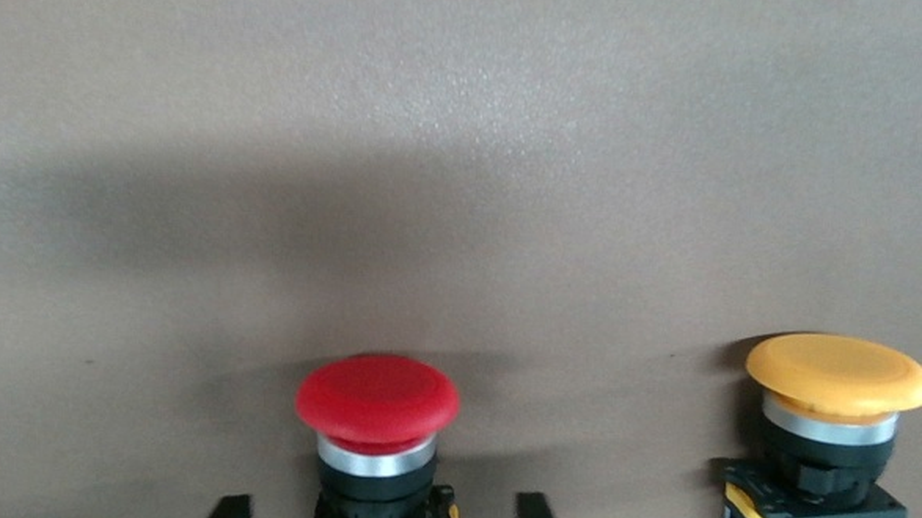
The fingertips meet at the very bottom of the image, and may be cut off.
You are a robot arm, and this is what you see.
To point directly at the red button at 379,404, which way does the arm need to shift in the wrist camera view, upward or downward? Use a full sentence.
Pointing the TCP at the red button at 379,404 means moving it in the image up.

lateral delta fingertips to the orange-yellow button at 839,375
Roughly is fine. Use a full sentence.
The left/right displacement of the orange-yellow button at 839,375 relative to the tool tip is 0.11 m to the right.

